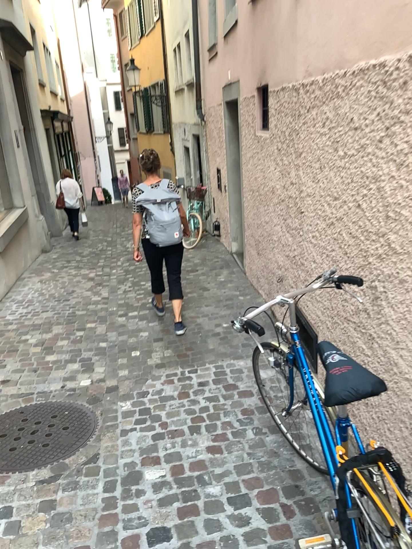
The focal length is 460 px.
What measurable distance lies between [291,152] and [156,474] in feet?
7.08

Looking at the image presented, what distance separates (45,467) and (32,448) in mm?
218

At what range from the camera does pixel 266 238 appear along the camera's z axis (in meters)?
4.09

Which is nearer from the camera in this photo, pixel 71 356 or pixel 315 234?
pixel 315 234

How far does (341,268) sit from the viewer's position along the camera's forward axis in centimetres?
229

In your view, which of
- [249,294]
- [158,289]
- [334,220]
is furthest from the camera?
[249,294]

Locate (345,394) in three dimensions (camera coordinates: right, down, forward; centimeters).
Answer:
(35, 32, 114)

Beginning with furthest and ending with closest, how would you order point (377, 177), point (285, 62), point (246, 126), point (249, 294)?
1. point (249, 294)
2. point (246, 126)
3. point (285, 62)
4. point (377, 177)

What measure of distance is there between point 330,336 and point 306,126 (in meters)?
1.25

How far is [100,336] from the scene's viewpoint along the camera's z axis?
4145mm

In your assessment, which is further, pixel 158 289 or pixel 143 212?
pixel 158 289

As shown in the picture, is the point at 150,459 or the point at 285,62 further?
the point at 285,62

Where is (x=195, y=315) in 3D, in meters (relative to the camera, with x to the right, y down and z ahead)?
(-0.10, 0.46, 4.49)

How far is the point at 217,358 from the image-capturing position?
3.54m

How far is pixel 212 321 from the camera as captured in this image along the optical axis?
4.29m

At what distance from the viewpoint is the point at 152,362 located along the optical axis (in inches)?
140

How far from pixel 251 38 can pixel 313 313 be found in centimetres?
270

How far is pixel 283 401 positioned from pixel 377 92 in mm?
1391

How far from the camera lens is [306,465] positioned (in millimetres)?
2238

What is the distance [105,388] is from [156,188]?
1.64m

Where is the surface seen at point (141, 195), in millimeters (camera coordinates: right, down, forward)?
(-522, -604, 3766)

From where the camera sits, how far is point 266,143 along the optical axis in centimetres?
380

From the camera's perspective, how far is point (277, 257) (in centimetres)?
376
